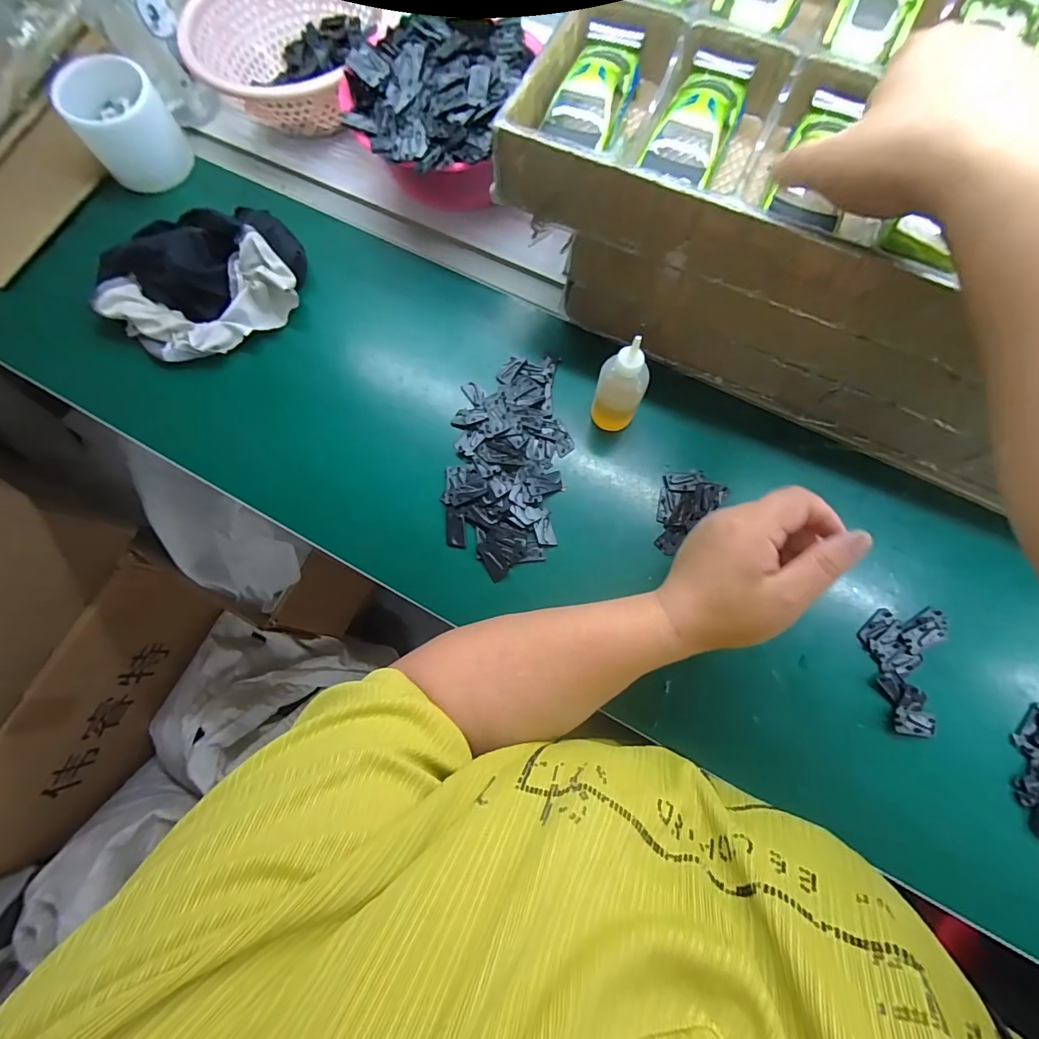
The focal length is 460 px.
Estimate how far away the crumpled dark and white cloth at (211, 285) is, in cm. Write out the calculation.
Edge pixels: (95, 283), (304, 282)
Physical size ≈ 19.7 cm
Size in pixels = √((304 - 95)² + (283 - 282)²) = 209 px
Depth = focal length × physical size / size in pixels = 460 × 19.7 / 209 = 43.4 cm
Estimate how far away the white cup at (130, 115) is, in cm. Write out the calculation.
Edge pixels: (73, 60), (179, 185)
Physical size ≈ 16.5 cm
Size in pixels = √((179 - 73)² + (185 - 60)²) = 164 px
Depth = focal length × physical size / size in pixels = 460 × 16.5 / 164 = 46.3 cm
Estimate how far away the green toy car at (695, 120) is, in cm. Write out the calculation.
Edge pixels: (731, 58), (668, 179)
Physical size ≈ 9.8 cm
Size in pixels = √((731 - 668)² + (179 - 58)²) = 136 px
Depth = focal length × physical size / size in pixels = 460 × 9.8 / 136 = 33.1 cm
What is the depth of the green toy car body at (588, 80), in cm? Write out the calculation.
Edge pixels: (628, 28), (569, 145)
Physical size ≈ 9.5 cm
Size in pixels = √((628 - 569)² + (145 - 28)²) = 131 px
Depth = focal length × physical size / size in pixels = 460 × 9.5 / 131 = 33.4 cm
